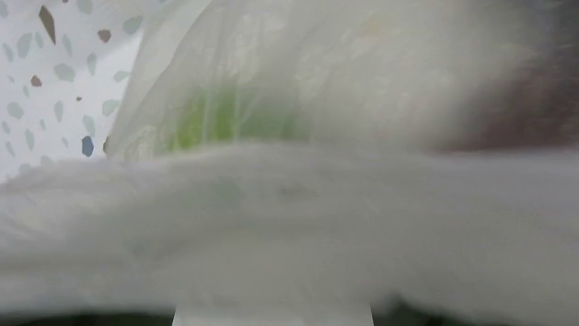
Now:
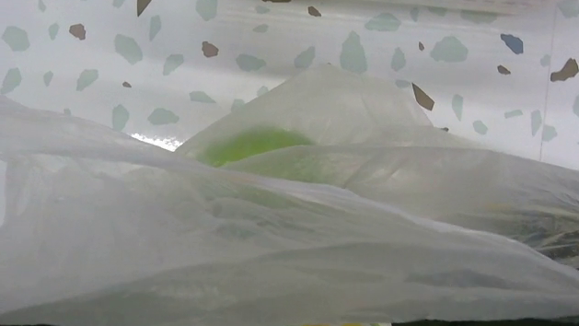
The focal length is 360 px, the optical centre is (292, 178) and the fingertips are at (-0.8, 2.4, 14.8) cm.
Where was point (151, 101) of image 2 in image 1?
[97, 100]
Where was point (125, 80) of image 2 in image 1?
[76, 96]
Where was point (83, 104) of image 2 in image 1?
[68, 128]
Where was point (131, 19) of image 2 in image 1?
[53, 49]
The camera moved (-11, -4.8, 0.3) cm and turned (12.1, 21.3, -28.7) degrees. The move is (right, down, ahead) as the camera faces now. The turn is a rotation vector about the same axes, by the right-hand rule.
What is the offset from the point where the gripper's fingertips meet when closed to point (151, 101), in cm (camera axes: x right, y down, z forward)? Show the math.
Match in image 1: (97, 100)
Lens distortion: small
With the camera's turn undone = (97, 100) rotated by (-12.1, -21.3, 28.7) degrees = (-37, 22)
Shift in x = -37 - 151 = -188 px
Pixels from centre = -37 - 292 = -329 px
Depth = (focal length × move right - pixels from centre × move ahead) / shift = (360 × (-11) - (-329) × 0.3) / (-188) = (-3960 - (-98.7)) / (-188) = -3861.3 / (-188) = 20.5 cm
Right of the camera = (x - centre x) × depth / focal length = (151 - 292) × 20.5 / 360 = -8.0 cm
Down from the camera = (y - centre y) × depth / focal length = (101 - 178) × 20.5 / 360 = -4.4 cm
From the fingertips = (right, down, depth) - fingertips = (-8.0, -4.4, 20.5) - (-0.8, 2.4, 14.8) = (-7.2, -6.8, 5.7) cm
Would the fingertips close on that exact spot? no
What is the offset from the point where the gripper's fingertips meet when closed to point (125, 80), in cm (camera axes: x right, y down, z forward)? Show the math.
Match in image 1: (76, 96)
Lens distortion: small
With the camera's turn undone = (76, 96) rotated by (-12.1, -21.3, 28.7) degrees = (-62, 2)
Shift in x = -62 - 125 = -187 px
Pixels from centre = -62 - 292 = -354 px
Depth = (focal length × move right - pixels from centre × move ahead) / shift = (360 × (-11) - (-354) × 0.3) / (-187) = (-3960 - (-106.2)) / (-187) = -3853.8 / (-187) = 20.6 cm
Right of the camera = (x - centre x) × depth / focal length = (125 - 292) × 20.6 / 360 = -9.6 cm
Down from the camera = (y - centre y) × depth / focal length = (80 - 178) × 20.6 / 360 = -5.6 cm
From the fingertips = (right, down, depth) - fingertips = (-9.6, -5.6, 20.6) - (-0.8, 2.4, 14.8) = (-8.8, -8.0, 5.8) cm
Would the fingertips close on that exact spot? no
